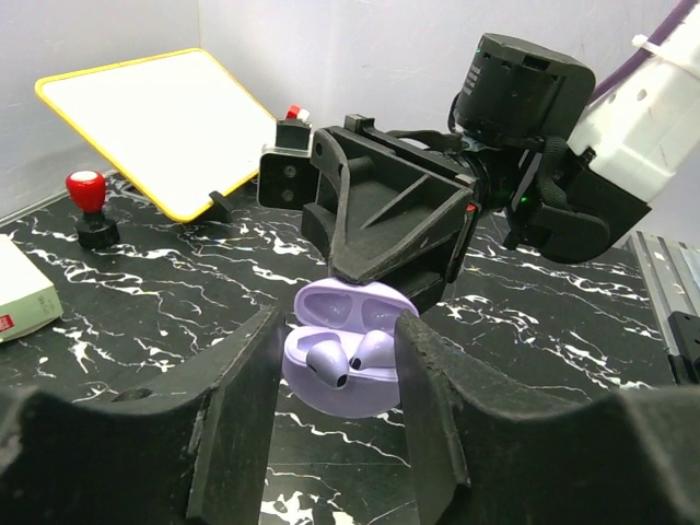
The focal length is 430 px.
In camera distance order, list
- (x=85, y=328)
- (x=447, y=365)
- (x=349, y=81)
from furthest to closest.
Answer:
1. (x=349, y=81)
2. (x=85, y=328)
3. (x=447, y=365)

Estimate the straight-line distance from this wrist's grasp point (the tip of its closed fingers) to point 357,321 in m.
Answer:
0.019

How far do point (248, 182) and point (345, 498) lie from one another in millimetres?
457

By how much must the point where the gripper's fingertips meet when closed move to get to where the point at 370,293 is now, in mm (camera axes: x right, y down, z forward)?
(12, -8, 12)

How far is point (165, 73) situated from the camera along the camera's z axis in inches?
22.76

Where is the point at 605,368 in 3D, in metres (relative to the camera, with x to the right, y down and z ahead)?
(0.251, 0.098, 0.404)

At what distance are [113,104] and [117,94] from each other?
0.020 metres

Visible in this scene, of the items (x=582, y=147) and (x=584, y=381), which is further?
(x=584, y=381)

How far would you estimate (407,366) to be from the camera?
12.2 cm

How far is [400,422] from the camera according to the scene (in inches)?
13.02

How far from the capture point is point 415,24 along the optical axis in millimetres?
587

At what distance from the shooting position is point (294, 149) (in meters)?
0.293

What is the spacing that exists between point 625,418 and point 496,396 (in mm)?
42

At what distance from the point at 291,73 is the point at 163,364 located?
520 millimetres

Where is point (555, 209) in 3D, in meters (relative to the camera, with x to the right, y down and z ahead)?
(0.135, -0.035, 0.271)

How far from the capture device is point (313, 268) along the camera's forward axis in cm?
47.4

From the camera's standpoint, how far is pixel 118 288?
413mm

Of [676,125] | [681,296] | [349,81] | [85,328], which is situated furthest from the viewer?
[349,81]

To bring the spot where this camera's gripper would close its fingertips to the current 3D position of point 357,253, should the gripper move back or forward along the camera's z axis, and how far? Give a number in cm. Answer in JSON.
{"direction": "forward", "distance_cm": 2.6}

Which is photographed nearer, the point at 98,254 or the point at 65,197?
the point at 98,254

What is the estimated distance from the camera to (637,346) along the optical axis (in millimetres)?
435

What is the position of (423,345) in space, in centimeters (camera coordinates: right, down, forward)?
(2.0, 2.0, 10.7)

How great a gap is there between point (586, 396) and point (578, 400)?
0.043ft

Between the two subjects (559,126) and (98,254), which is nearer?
(559,126)

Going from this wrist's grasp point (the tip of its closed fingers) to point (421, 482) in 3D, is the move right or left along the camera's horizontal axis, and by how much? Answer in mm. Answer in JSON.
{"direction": "right", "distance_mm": 21}

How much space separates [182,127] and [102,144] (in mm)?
116

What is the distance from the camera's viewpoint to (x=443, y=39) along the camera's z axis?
1.918 ft
